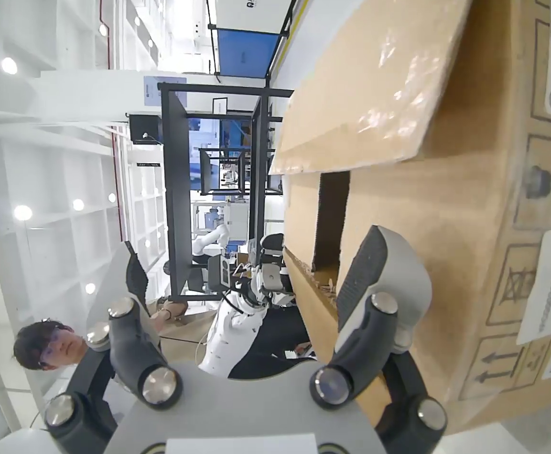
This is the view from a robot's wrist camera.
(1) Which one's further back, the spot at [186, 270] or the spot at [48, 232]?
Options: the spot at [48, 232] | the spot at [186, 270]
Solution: the spot at [48, 232]
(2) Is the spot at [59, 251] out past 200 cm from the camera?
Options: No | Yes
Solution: Yes
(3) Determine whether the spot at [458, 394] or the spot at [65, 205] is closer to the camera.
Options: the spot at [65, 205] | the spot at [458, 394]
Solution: the spot at [458, 394]
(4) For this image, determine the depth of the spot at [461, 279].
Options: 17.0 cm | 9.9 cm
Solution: 9.9 cm
